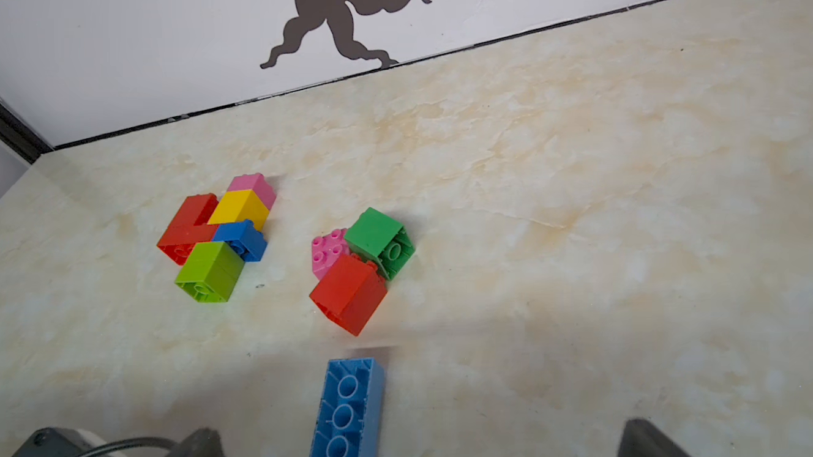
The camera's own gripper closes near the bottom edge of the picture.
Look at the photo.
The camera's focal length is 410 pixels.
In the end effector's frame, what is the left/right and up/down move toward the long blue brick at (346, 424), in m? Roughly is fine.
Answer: 0.05 m to the left; 0.13 m down
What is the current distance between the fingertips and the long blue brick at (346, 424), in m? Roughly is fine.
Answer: 0.18 m
